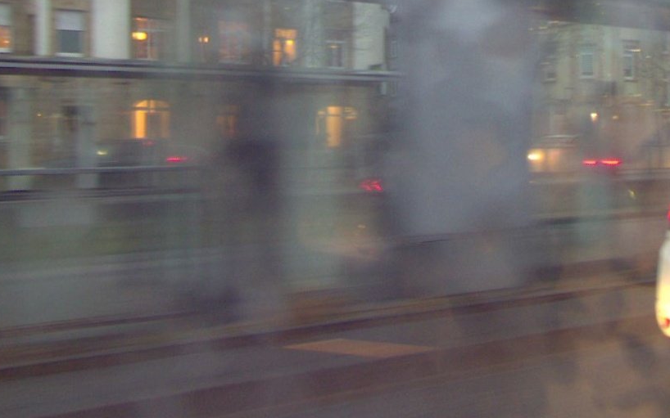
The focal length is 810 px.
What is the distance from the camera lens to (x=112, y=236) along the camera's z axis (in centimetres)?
463

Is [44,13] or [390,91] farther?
[44,13]

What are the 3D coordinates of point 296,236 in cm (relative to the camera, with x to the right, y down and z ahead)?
(-27, 18, 566)

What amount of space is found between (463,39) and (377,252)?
1.74 m

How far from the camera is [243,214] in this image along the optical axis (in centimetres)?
566

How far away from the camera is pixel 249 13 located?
542 cm

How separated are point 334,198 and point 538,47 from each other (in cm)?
192

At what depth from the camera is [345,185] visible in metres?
5.60

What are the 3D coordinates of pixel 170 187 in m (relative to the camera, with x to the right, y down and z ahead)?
(-0.99, -0.13, 4.89)

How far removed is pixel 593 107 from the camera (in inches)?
261

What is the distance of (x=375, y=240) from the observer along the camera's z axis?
5.76m

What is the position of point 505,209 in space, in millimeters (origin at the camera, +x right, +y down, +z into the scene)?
(1278, -1, 6056)

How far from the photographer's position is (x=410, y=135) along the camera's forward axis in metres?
5.65

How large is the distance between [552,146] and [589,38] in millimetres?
1047

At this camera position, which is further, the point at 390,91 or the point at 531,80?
the point at 531,80

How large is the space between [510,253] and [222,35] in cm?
262

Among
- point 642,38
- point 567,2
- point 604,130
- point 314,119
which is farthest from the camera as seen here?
point 604,130

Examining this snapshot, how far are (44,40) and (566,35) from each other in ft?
107

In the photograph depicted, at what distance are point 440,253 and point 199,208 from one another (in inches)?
72.9

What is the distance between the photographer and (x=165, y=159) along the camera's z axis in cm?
476

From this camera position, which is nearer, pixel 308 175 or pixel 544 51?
pixel 308 175

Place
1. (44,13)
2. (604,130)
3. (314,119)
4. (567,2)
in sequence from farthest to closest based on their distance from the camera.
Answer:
(44,13), (604,130), (567,2), (314,119)

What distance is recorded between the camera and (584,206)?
6.65m
